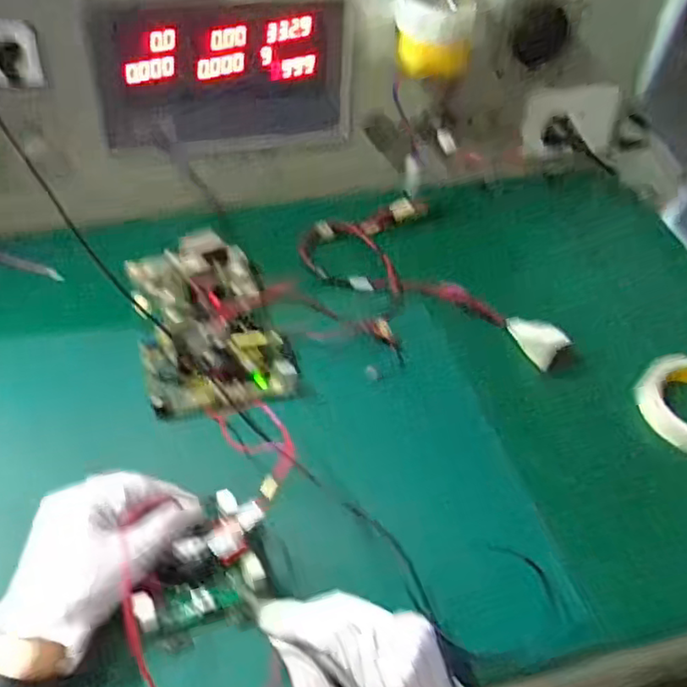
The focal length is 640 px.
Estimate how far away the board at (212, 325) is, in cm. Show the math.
Edges: (194, 232), (238, 411)
Physical size ≈ 16.9 cm
Apparent size = √((238 − 194)² + (411 − 232)²) = 184 px
Distance from the camera = focal length × physical size / apparent size = 640 × 16.9 / 184 = 58.8 cm
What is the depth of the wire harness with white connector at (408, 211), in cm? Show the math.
Edges: (305, 233), (572, 342)
Physical size ≈ 28.5 cm
Apparent size = √((572 − 305)² + (342 − 233)²) = 288 px
Distance from the camera = focal length × physical size / apparent size = 640 × 28.5 / 288 = 63.3 cm
